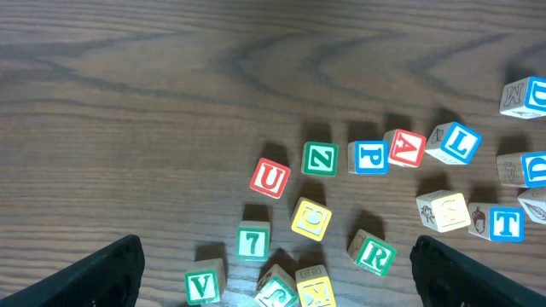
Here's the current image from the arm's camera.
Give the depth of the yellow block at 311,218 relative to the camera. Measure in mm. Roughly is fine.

254

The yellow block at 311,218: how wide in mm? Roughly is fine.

33

